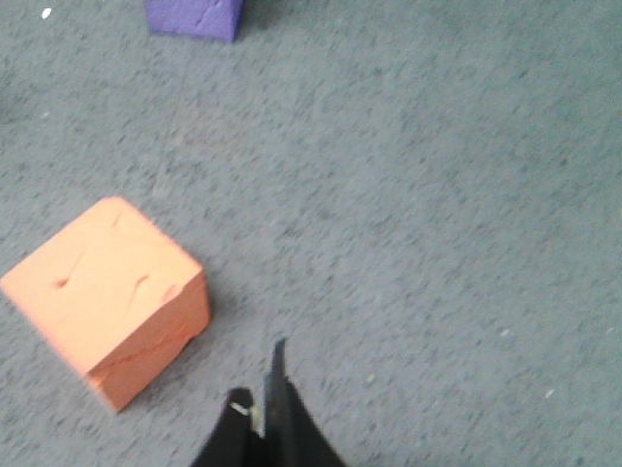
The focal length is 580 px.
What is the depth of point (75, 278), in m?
0.246
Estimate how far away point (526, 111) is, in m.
0.371
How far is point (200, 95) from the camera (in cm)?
37.7
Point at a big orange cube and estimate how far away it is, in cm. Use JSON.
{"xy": [109, 290], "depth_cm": 24.3}
